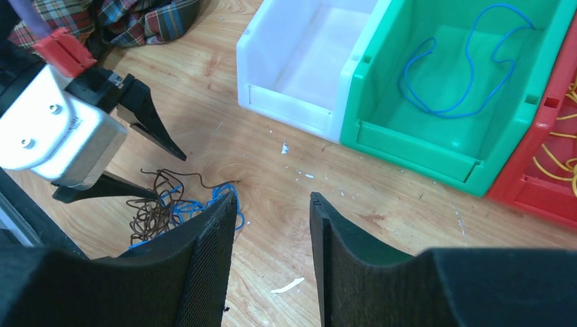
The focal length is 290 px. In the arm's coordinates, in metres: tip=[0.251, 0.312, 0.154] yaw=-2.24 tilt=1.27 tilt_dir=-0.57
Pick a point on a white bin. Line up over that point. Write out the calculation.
White bin: pixel (303, 42)
Where the gripper would land: (325, 236)
Error right in the image ~ -0.014 m
Error up in the image ~ 0.229 m
Image right, in the arm's axes = (cos(yaw), sin(yaw)) = (cos(-2.24), sin(-2.24)) = (-0.620, -0.784)
Image up, in the arm's axes = (-sin(yaw), cos(yaw)) = (0.784, -0.620)
Move = error right * image right + error up * image up = -0.014 * (-0.620, -0.784) + 0.229 * (0.784, -0.620) = (0.188, -0.131) m
Target = tip + move = (0.251, 0.312) + (0.188, -0.131) = (0.439, 0.181) m
Distance to move = sqrt(0.188**2 + (-0.131)**2) = 0.229 m
Lined up before the move (within 0.02 m)? 0.229 >= 0.02, so no
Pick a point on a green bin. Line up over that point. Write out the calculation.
Green bin: pixel (461, 161)
Where the gripper would land: (325, 236)
Error right in the image ~ 0.114 m
Error up in the image ~ 0.044 m
Image right, in the arm's axes = (cos(yaw), sin(yaw)) = (cos(-2.24), sin(-2.24)) = (-0.620, -0.784)
Image up, in the arm's axes = (-sin(yaw), cos(yaw)) = (0.784, -0.620)
Move = error right * image right + error up * image up = 0.114 * (-0.620, -0.784) + 0.044 * (0.784, -0.620) = (-0.036, -0.117) m
Target = tip + move = (0.251, 0.312) + (-0.036, -0.117) = (0.215, 0.195) m
Distance to move = sqrt((-0.036)**2 + (-0.117)**2) = 0.122 m
Lined up before the move (within 0.02 m)? 0.122 >= 0.02, so no
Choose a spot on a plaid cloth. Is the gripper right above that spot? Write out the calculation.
Plaid cloth: pixel (121, 23)
Where the gripper would land: (325, 236)
Error right in the image ~ -0.280 m
Error up in the image ~ 0.311 m
Image right, in the arm's axes = (cos(yaw), sin(yaw)) = (cos(-2.24), sin(-2.24)) = (-0.620, -0.784)
Image up, in the arm's axes = (-sin(yaw), cos(yaw)) = (0.784, -0.620)
Move = error right * image right + error up * image up = -0.280 * (-0.620, -0.784) + 0.311 * (0.784, -0.620) = (0.417, 0.027) m
Target = tip + move = (0.251, 0.312) + (0.417, 0.027) = (0.668, 0.339) m
Distance to move = sqrt(0.417**2 + 0.027**2) = 0.418 m
Lined up (within 0.02 m)? 0.418 >= 0.02, so no
